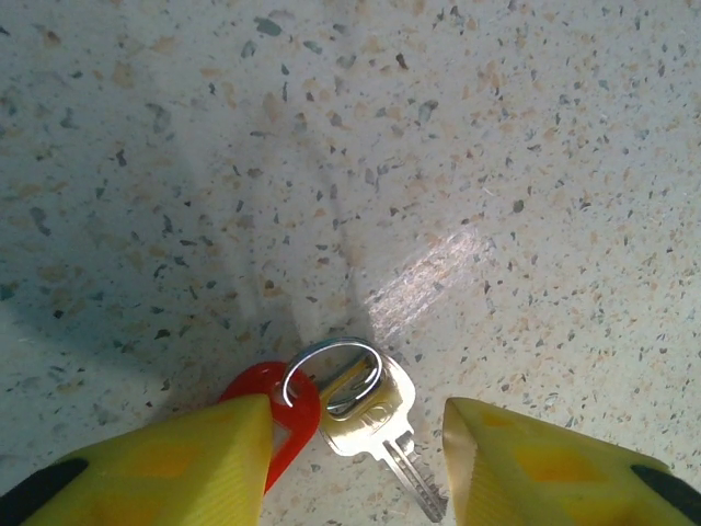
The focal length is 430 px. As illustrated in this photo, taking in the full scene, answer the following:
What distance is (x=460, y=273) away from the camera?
109 millimetres

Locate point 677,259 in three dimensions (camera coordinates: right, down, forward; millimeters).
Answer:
(109, -1, 140)

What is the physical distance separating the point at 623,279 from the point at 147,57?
0.14 metres

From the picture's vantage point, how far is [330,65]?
0.286 feet

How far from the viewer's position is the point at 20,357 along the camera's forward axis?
7.6cm

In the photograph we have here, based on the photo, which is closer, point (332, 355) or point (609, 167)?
point (332, 355)

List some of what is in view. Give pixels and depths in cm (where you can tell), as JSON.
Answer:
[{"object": "speckled tabletop", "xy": [493, 164], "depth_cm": 10.6}, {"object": "keyring", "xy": [292, 414]}, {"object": "thin metal ring", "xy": [331, 345]}]

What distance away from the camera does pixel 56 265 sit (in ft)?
0.25

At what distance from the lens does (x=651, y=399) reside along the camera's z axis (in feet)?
0.49

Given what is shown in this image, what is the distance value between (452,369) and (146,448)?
7.5cm

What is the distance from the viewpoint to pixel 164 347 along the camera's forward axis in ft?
0.28

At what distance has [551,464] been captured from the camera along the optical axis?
7.1 cm

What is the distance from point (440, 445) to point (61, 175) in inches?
4.28

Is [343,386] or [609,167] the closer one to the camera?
[343,386]

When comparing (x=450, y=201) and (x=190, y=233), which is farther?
(x=450, y=201)

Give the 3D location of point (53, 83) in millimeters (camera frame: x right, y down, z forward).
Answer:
(-50, -30, 71)

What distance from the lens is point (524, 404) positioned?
12.6cm

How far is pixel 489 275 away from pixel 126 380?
8.8cm
